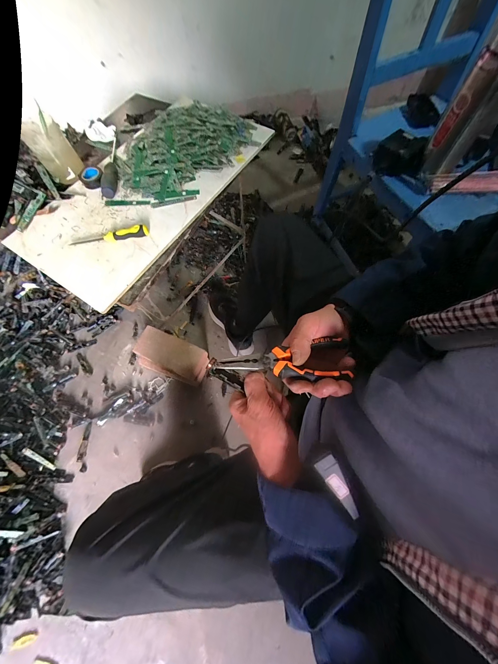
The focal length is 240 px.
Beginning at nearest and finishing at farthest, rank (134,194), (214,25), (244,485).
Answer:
(244,485)
(134,194)
(214,25)

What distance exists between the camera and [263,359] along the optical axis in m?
0.291

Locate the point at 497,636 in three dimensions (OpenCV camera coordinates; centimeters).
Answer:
(12.6, 15.4, 12.3)

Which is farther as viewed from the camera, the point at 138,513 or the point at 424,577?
the point at 138,513

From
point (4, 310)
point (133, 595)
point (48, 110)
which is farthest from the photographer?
point (48, 110)

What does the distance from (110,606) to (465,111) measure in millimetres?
854

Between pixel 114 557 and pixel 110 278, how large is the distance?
0.409 meters

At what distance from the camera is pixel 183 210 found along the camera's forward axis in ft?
1.651

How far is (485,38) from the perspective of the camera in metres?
0.502

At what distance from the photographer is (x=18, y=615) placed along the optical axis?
0.589 meters

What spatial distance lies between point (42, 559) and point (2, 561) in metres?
0.084

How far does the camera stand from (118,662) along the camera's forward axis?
0.582 meters

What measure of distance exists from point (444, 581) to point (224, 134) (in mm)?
733

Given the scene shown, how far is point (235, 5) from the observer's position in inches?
23.94

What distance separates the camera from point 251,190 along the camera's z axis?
1042mm

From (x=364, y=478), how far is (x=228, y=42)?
119.2cm

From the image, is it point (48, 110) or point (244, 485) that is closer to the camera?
point (244, 485)

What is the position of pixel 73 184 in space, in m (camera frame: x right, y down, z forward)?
(-0.374, -0.314, 0.520)

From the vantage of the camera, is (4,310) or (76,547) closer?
(76,547)

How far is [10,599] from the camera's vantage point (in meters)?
0.588

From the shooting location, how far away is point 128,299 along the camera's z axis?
44.7 centimetres

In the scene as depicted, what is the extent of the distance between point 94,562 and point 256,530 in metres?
0.182

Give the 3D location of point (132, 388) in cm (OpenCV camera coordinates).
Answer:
(-38.7, 18.7, 81.1)
